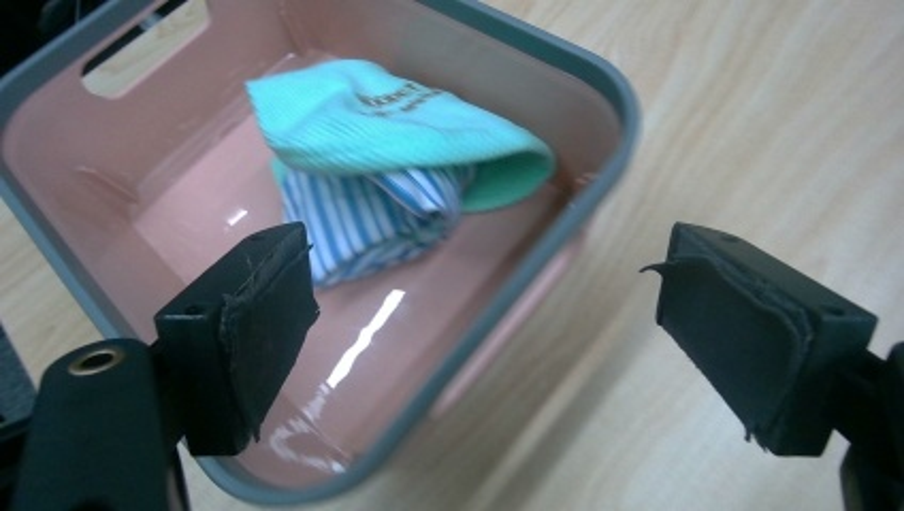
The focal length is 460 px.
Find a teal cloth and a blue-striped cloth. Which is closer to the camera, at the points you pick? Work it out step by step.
Teal cloth: pixel (352, 122), depth ≈ 19.7 cm
Blue-striped cloth: pixel (378, 218), depth ≈ 22.5 cm
Depths: 19.7 < 22.5
Closer to the camera: teal cloth
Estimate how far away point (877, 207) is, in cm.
22.3
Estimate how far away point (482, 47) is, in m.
0.221
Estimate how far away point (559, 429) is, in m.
0.205
